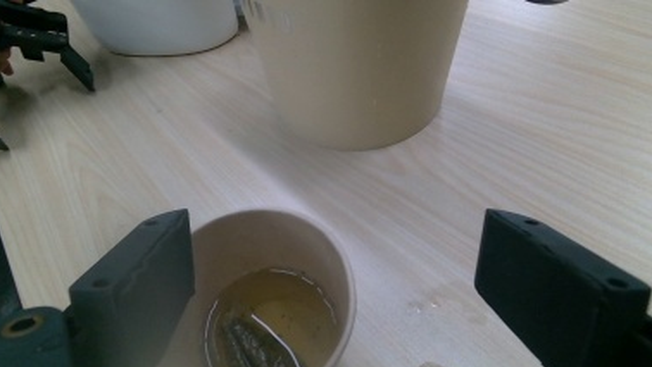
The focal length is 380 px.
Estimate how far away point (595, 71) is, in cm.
28.9
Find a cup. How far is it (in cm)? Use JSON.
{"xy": [356, 55], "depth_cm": 21.0}
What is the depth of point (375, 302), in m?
0.202
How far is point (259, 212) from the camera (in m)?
0.148
